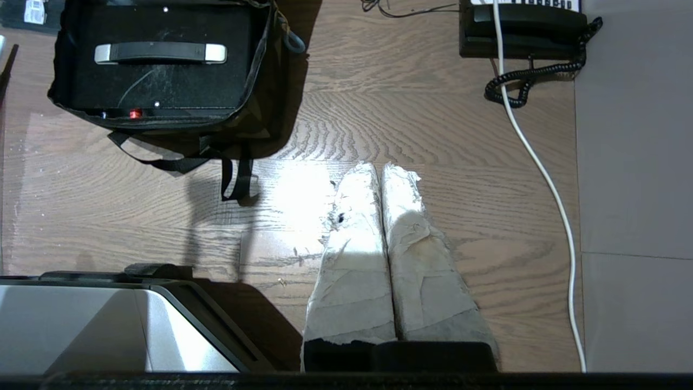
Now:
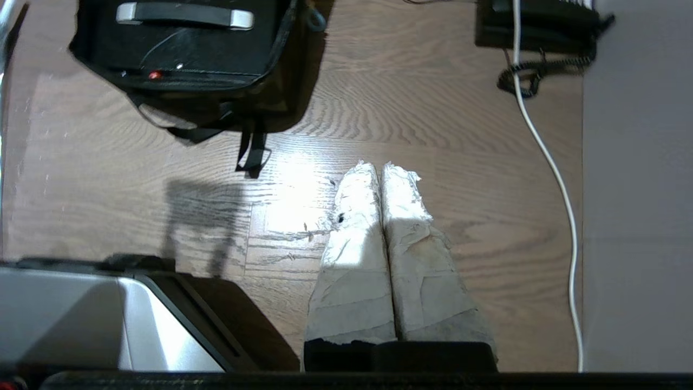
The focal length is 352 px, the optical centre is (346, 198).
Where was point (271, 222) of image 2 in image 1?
[262, 249]
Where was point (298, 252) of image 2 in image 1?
[289, 278]
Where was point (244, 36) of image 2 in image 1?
[219, 69]
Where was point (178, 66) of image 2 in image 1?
[156, 104]
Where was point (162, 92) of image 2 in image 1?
[142, 130]
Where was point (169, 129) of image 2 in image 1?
[154, 163]
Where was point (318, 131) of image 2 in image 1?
[304, 154]
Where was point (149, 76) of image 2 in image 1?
[129, 115]
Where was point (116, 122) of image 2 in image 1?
[106, 156]
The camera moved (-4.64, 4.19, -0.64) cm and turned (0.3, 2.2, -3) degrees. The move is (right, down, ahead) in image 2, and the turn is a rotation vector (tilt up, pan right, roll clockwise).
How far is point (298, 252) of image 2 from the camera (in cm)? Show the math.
Match in image 1: (289, 278)
Lens distortion: small
Without the rotation = (289, 278) rotated by (-0.3, -2.2, 3) degrees = (271, 277)
Shift in x = 271 − 298 = -27 px
Pixels from centre = 271 − 346 = -75 px
Depth = (focal length × move right − pixels from centre × move ahead) / shift = (352 × (-4.64) − (-75) × (-0.64)) / (-27) = (-1633.28 − 48) / (-27) = -1681.28 / (-27) = 62.3 cm
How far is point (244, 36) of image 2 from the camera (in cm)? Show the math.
Match in image 1: (219, 69)
Lens distortion: small
Without the rotation = (219, 69) rotated by (-0.3, -2.2, 3) degrees = (211, 62)
Shift in x = 211 − 244 = -33 px
Pixels from centre = 211 − 346 = -135 px
Depth = (focal length × move right − pixels from centre × move ahead) / shift = (352 × (-4.64) − (-135) × (-0.64)) / (-33) = (-1633.28 − 86.4) / (-33) = -1719.68 / (-33) = 52.1 cm
